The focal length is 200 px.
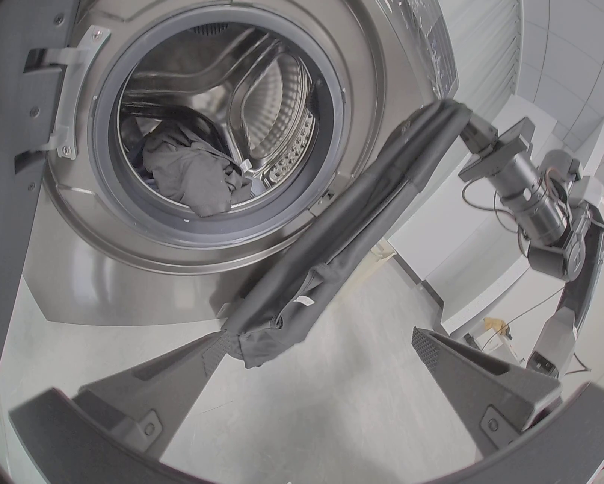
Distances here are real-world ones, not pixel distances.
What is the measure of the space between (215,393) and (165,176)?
1.578ft

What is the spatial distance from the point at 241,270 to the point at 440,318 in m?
2.176

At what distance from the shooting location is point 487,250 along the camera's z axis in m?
1.692

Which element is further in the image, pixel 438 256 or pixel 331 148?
pixel 438 256

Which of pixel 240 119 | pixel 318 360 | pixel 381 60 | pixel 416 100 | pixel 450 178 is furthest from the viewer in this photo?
pixel 450 178

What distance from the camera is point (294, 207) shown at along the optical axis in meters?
0.339

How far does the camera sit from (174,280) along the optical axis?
0.315 m

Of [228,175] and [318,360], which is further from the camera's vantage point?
[318,360]

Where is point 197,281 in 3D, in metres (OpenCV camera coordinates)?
(-0.202, 0.078, 0.352)

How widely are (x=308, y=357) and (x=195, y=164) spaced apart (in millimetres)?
649

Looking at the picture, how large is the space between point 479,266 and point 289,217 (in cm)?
257.1

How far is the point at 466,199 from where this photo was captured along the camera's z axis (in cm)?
179.2

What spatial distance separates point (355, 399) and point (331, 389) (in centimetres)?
11.3

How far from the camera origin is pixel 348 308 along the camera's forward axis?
3.201ft

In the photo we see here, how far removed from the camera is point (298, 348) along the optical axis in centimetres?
62.3

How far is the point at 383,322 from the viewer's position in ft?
3.513

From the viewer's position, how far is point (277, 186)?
0.379 meters

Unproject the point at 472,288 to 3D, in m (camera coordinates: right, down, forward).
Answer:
(1.703, 0.489, 1.509)

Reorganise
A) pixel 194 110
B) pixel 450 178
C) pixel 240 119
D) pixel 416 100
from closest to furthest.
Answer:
pixel 416 100 < pixel 194 110 < pixel 240 119 < pixel 450 178

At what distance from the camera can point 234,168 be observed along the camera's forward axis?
411 millimetres

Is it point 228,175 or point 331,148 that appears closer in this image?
point 331,148

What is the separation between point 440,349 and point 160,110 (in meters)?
0.562

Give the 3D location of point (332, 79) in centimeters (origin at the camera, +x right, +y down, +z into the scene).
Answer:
(3.4, -19.7, 18.9)
